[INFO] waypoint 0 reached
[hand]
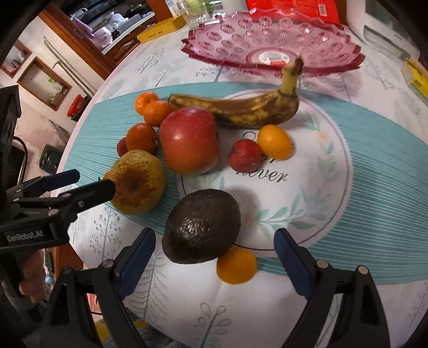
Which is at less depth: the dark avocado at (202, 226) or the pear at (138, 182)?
The dark avocado
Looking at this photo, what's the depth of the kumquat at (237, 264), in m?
0.119 m
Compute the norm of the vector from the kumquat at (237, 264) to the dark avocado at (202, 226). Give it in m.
0.044 m
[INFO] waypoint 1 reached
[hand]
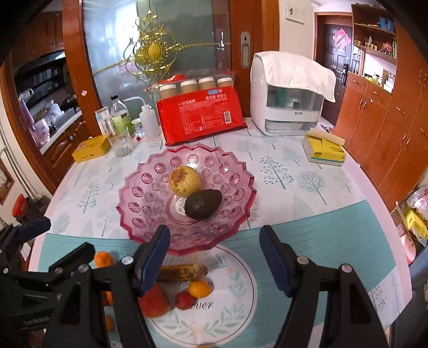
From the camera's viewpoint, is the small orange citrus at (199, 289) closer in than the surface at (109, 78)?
Yes
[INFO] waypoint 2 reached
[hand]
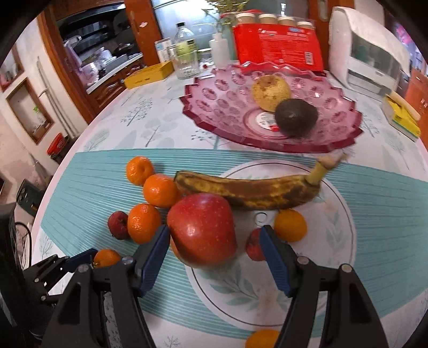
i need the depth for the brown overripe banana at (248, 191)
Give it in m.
0.155 m
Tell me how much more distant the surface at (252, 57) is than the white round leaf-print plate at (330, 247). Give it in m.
0.207 m
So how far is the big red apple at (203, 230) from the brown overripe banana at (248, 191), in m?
0.067 m
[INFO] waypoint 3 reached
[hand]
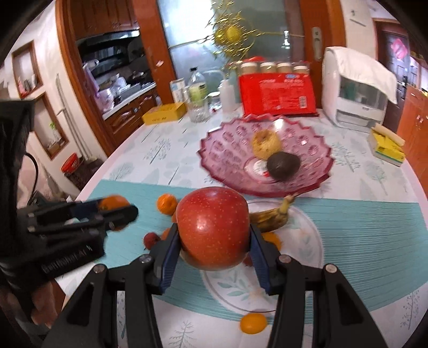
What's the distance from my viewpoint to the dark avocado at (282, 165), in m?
0.291 m
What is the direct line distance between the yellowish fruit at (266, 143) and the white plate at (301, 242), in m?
0.208 m
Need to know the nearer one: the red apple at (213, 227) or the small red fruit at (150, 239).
The red apple
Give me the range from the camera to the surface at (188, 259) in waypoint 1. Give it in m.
0.277 m
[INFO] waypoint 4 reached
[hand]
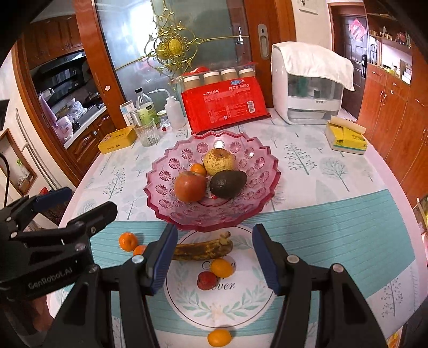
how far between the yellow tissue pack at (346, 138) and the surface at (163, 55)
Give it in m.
0.734 m
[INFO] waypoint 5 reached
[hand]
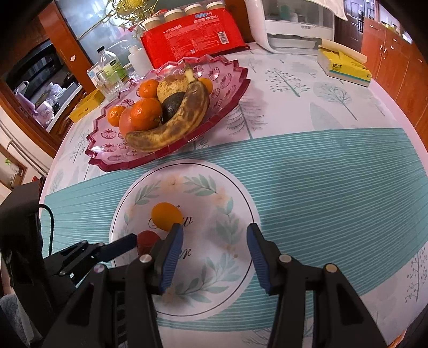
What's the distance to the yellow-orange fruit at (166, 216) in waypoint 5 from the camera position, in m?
0.162 m
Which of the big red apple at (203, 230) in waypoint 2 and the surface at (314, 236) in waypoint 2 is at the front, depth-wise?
The big red apple at (203, 230) in waypoint 2
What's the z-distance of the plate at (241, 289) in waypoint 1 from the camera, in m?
0.234 m
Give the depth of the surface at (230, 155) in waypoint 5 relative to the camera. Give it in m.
0.210 m
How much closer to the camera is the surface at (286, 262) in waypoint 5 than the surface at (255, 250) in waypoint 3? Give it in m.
0.022 m
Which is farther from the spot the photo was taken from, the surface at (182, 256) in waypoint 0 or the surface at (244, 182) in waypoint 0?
The surface at (244, 182) in waypoint 0
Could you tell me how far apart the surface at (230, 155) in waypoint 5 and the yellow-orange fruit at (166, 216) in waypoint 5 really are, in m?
0.112 m
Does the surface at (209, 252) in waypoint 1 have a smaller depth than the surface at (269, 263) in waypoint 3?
No
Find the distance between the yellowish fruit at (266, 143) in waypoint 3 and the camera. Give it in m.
0.327 m
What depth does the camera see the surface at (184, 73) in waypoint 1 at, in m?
0.541 m
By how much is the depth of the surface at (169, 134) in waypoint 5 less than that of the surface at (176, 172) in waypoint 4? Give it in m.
0.203 m
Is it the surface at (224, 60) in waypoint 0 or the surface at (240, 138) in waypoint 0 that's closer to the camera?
The surface at (224, 60) in waypoint 0
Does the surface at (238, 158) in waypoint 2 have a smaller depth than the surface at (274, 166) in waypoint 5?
No
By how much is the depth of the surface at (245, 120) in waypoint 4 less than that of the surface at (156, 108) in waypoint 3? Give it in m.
0.104 m
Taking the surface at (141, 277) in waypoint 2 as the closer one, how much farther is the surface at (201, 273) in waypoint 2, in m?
0.084 m
